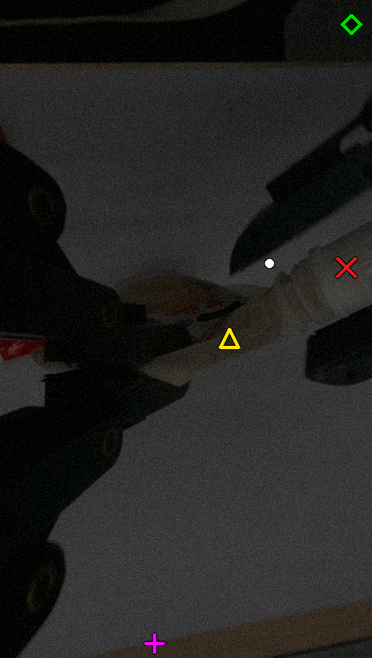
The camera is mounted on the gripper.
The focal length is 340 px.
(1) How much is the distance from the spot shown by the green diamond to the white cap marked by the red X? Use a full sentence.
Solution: The vector from the spot shown by the green diamond to the white cap marked by the red X has a length of 114.1 cm.
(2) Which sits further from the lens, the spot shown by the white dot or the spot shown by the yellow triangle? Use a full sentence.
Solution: Comparing how far the spot shown by the yellow triangle and the spot shown by the white dot are from the camera, the farther is the spot shown by the white dot.
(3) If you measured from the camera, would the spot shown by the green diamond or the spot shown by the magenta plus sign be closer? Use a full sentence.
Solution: Of the spot shown by the green diamond and the spot shown by the magenta plus sign, nearest the camera position is the spot shown by the magenta plus sign.
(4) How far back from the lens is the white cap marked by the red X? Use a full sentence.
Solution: The white cap marked by the red X appears at a camera distance of 8.1 cm.
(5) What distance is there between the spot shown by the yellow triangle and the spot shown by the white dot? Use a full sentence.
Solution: The straight-line distance between the spot shown by the yellow triangle and the spot shown by the white dot is 18.9 cm.
